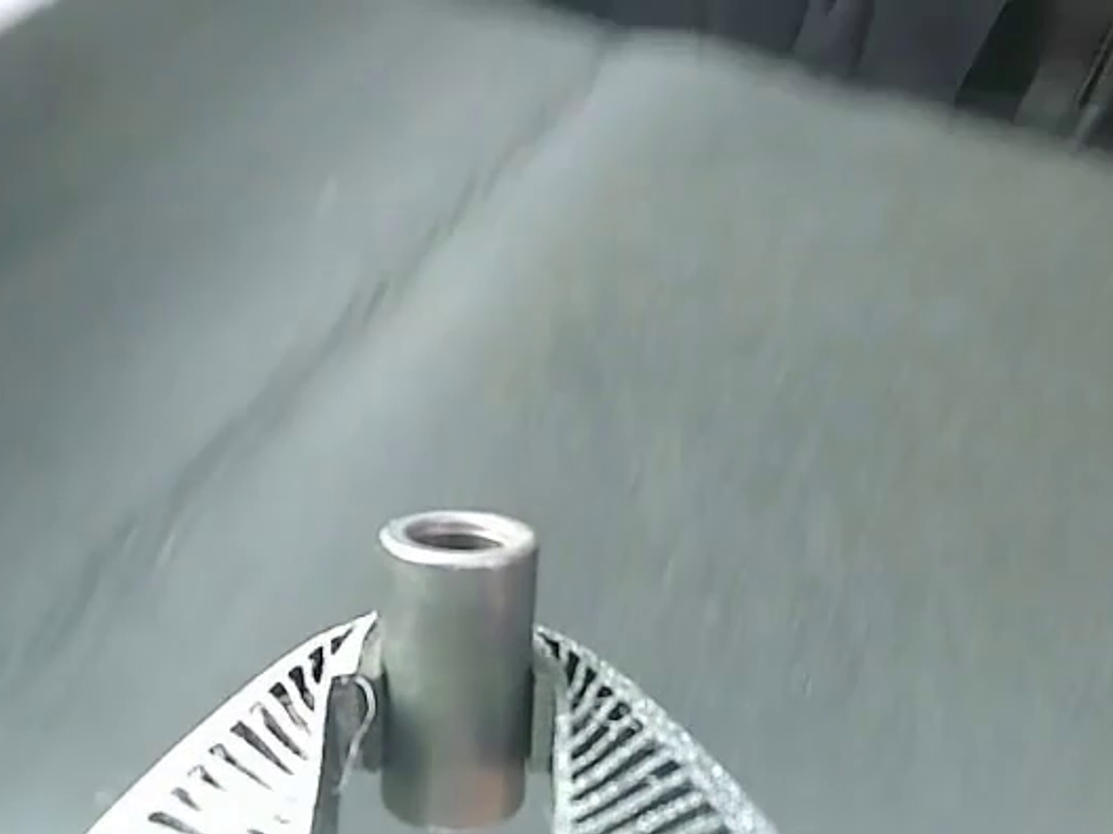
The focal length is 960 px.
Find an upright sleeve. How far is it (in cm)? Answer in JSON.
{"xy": [458, 719], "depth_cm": 11.9}
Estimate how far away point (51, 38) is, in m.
0.490
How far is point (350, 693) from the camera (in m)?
0.116
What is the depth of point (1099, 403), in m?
0.326
